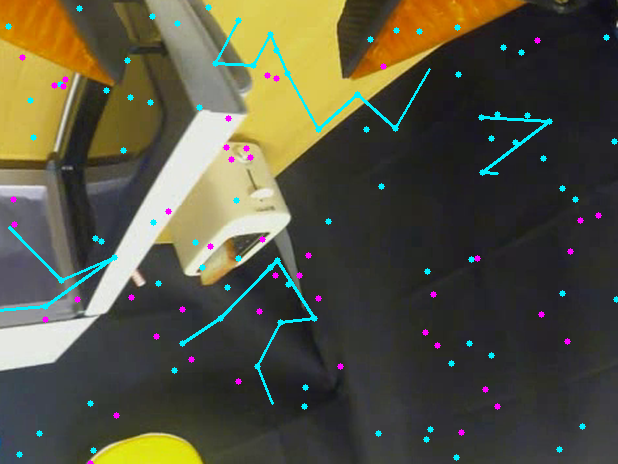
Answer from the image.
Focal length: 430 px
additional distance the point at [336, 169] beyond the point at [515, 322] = 24.7 centimetres
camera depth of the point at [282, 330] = 108.4 centimetres
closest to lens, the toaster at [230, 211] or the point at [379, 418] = The toaster at [230, 211]
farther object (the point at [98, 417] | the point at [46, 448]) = The point at [98, 417]
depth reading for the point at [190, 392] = 81.6 centimetres
